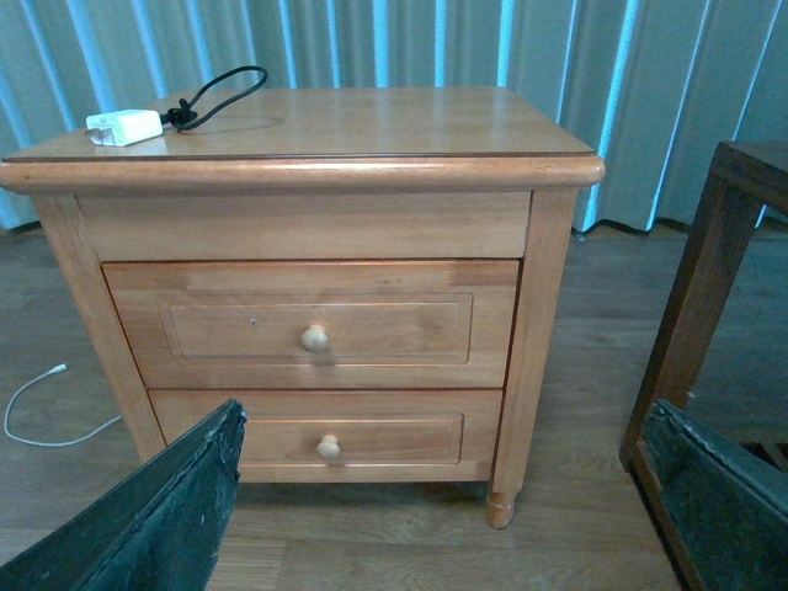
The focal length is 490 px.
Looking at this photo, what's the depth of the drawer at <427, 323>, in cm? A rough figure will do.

47

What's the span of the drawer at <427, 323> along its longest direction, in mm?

374

